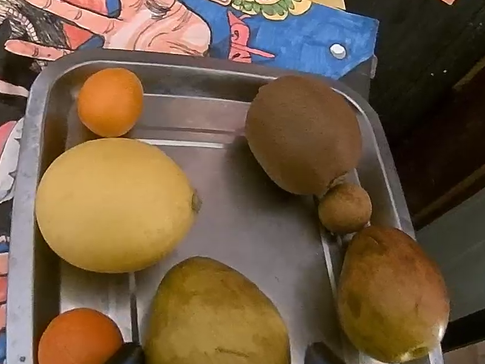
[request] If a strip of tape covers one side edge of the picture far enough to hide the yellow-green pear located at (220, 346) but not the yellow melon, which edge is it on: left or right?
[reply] Right
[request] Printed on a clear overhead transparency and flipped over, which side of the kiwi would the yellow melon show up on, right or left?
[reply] Right
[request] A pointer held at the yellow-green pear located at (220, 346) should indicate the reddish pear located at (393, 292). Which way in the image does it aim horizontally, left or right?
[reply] Right
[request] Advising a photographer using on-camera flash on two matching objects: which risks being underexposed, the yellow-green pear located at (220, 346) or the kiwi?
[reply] The kiwi
